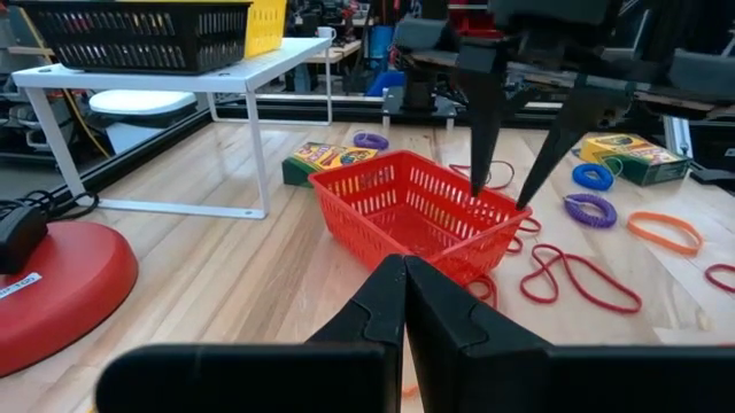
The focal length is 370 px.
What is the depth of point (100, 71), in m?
0.32
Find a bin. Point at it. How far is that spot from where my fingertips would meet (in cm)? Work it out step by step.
Where the fingertips would meet: pixel (404, 274), depth ≈ 11.0 cm
Bin: pixel (402, 200), depth ≈ 39.2 cm
Forward = object depth - fingertip depth = 39.2 - 11.0 = 28.2 cm
Right of the fingertips ≈ 2.4 cm
Down from the fingertips ≈ -2.9 cm
Straight-line distance = √(forward² + right² + down²) = √(28.2² + 2.4² + (-2.9)²) = 28.5 cm
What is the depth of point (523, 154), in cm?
52.5
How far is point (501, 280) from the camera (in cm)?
29.4
